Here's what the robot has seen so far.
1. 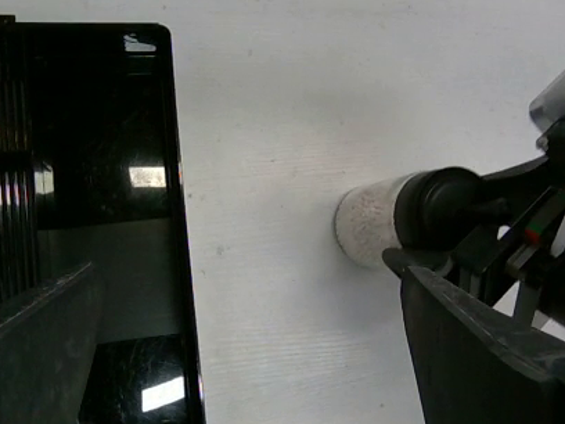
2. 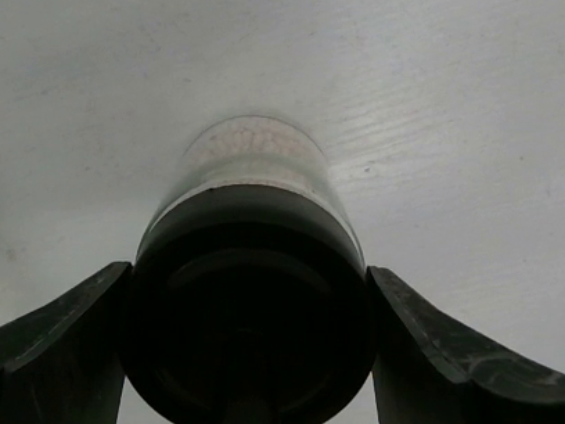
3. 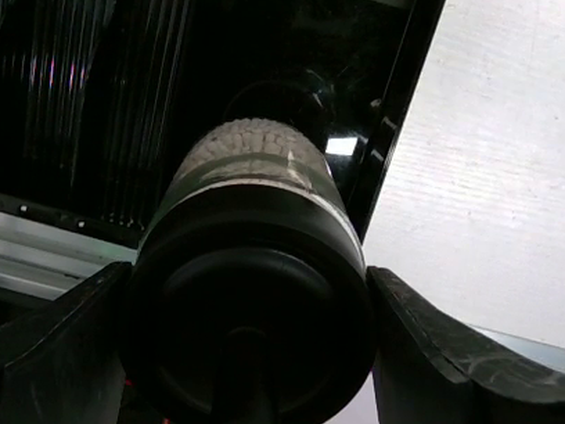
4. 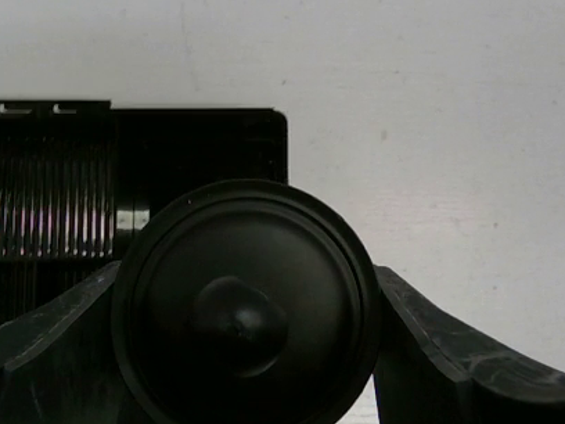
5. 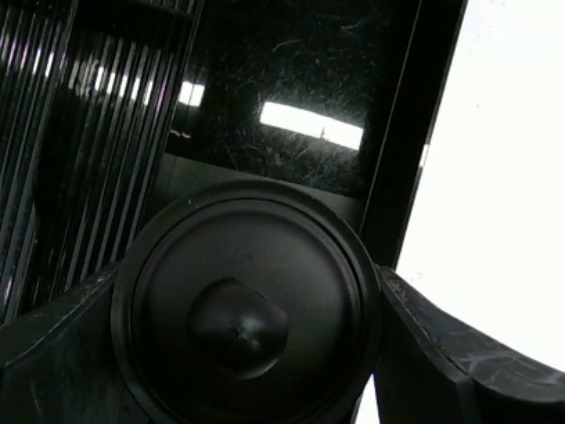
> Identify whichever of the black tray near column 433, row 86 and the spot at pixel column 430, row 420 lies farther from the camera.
the black tray near column 433, row 86
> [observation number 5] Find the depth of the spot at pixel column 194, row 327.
about 0.109 meters
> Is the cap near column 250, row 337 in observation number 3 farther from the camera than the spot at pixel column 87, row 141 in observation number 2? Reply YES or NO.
NO
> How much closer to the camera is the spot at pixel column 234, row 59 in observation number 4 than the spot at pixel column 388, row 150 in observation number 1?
0.105 meters
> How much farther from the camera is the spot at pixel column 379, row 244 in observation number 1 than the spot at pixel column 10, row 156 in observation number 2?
0.138 meters
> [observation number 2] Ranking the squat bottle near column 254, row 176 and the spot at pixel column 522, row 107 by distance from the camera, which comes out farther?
the spot at pixel column 522, row 107
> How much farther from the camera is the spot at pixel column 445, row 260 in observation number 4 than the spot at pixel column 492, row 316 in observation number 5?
0.084 meters
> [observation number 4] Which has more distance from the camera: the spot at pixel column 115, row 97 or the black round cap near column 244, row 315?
the spot at pixel column 115, row 97
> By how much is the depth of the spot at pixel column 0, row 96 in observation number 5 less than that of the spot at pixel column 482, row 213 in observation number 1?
0.117 meters
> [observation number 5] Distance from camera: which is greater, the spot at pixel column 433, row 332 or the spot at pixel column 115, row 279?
the spot at pixel column 115, row 279
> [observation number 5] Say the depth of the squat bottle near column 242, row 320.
about 0.107 meters
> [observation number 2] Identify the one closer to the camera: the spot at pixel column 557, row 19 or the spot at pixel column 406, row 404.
the spot at pixel column 406, row 404
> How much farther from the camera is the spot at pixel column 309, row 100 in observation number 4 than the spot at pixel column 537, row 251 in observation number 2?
0.090 meters
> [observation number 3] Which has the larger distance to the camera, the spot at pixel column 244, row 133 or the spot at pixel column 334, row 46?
the spot at pixel column 334, row 46
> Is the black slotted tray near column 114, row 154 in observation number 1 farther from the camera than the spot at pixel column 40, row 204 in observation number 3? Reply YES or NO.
YES
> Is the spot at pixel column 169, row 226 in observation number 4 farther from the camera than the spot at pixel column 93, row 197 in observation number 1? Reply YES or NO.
NO
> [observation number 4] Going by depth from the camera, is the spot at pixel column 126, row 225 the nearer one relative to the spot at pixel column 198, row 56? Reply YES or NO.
YES
